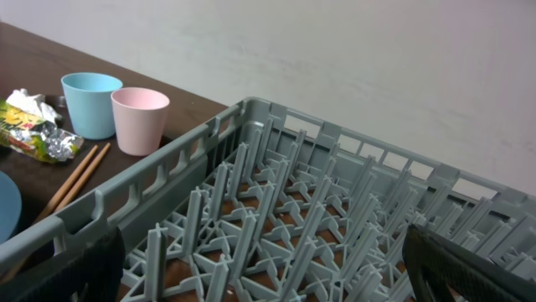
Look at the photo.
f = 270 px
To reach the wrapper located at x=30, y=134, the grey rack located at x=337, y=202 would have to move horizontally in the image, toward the left.
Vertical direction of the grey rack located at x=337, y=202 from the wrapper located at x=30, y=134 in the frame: down
